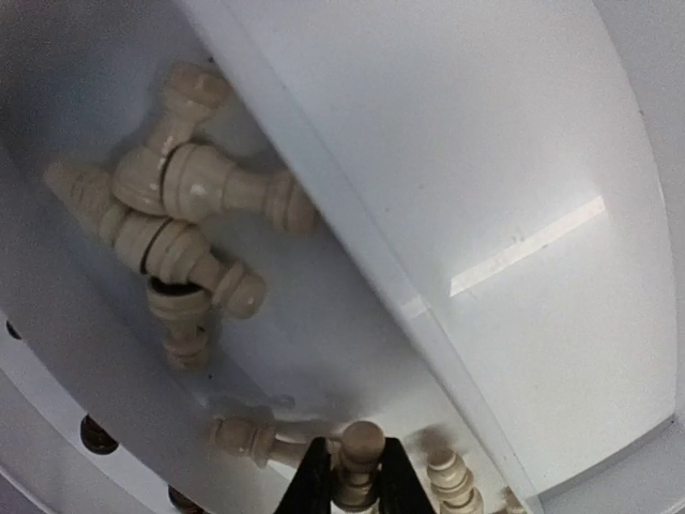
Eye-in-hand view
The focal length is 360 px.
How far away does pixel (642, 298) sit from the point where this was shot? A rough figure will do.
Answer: Pixel (642, 298) sits 88 millimetres from the camera.
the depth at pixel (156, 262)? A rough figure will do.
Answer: Pixel (156, 262) appears at a camera distance of 70 millimetres.
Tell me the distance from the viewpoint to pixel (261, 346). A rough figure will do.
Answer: Pixel (261, 346) has a depth from the camera of 95 millimetres.
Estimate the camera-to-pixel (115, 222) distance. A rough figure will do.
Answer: From where the picture was taken, pixel (115, 222) is about 68 millimetres away.
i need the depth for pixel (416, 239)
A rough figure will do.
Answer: The distance between the lens and pixel (416, 239) is 83 millimetres.
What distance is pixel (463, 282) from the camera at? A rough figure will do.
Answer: Seen from the camera, pixel (463, 282) lies at a depth of 87 millimetres.
